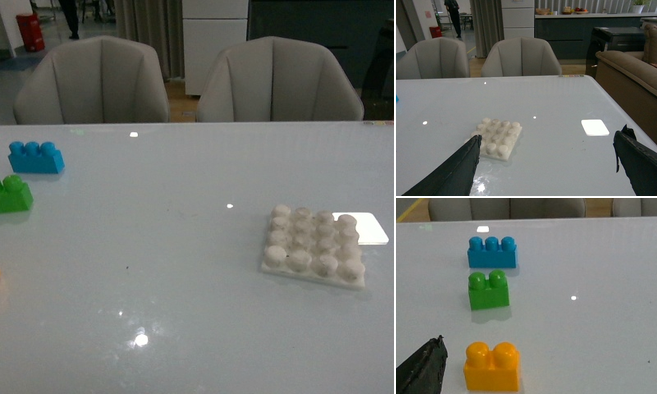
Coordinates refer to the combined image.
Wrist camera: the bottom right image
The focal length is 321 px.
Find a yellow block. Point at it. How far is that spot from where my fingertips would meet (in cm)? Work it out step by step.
Where the fingertips would meet: pixel (564, 333), depth ~ 10.2 cm
Yellow block: pixel (493, 366), depth ~ 36.8 cm
Ahead = object depth - fingertip depth = 36.8 - 10.2 = 26.6 cm
Right of the fingertips ~ -5.9 cm
Down from the fingertips ~ 9.4 cm
Distance = sqrt(ahead**2 + right**2 + down**2) = sqrt(26.6**2 + (-5.9)**2 + 9.4**2) = 28.8 cm
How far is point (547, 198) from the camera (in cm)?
101.4
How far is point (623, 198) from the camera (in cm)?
98.0
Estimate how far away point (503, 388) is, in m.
0.379
